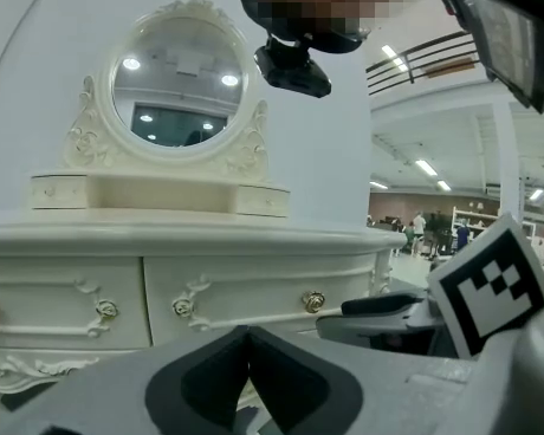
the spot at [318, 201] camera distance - 79 cm
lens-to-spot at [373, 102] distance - 285 cm
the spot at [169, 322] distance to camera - 16 cm
